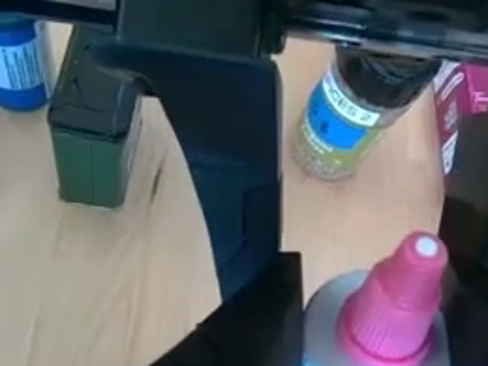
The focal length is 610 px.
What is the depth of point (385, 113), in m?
0.284
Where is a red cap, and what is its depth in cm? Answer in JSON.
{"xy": [387, 312], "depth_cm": 9.2}
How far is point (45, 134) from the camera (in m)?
0.315
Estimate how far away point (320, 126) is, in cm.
31.2
